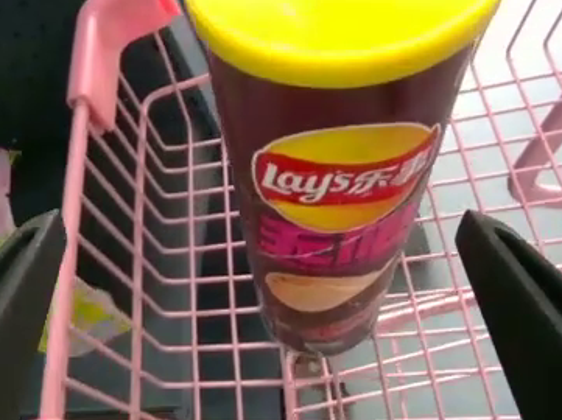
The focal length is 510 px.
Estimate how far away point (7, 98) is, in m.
0.491
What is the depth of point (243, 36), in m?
0.108
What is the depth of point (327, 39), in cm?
10.5
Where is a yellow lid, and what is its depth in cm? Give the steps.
Pixel: (319, 27)
Endpoints: (196, 27), (483, 27)
Span in the image = 483 - 196 = 287 px
True span ≈ 5.9 cm
Distance from the camera = focal length · true span / span in the image = 510 · 5.9 / 287 = 10.5 cm
